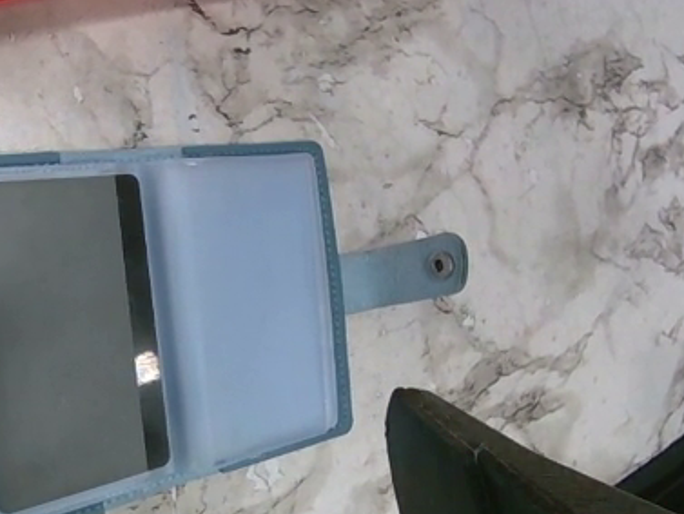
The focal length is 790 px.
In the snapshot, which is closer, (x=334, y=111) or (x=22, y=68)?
(x=22, y=68)

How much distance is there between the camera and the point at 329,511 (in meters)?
0.284

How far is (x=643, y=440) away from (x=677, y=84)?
0.643 feet

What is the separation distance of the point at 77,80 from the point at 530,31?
0.756 ft

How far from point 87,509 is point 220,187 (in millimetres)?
103

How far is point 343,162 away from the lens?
0.293m

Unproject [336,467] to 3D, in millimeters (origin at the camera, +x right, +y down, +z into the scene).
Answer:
(-2, 77, 287)

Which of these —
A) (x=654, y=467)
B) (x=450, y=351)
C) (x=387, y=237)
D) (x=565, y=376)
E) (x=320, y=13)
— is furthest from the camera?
(x=654, y=467)

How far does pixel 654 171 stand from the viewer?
1.501ft

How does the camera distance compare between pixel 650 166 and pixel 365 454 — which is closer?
pixel 365 454

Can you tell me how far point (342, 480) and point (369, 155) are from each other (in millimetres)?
121

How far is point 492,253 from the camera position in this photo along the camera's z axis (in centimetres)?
35.6

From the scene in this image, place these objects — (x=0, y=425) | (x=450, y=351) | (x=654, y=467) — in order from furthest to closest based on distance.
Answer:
1. (x=654, y=467)
2. (x=450, y=351)
3. (x=0, y=425)

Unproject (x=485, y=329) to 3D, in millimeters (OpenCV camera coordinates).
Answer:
(59, 31, 351)

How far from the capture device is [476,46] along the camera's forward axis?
0.351 metres

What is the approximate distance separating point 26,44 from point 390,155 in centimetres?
14.8

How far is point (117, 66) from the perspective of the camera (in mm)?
228

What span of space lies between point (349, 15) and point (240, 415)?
151mm

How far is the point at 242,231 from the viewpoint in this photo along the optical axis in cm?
24.7

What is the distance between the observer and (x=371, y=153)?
304mm

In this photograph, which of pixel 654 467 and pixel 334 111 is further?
pixel 654 467

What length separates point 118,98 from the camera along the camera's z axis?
0.228 meters

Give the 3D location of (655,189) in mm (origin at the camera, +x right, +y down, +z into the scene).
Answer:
(164, -35, 459)
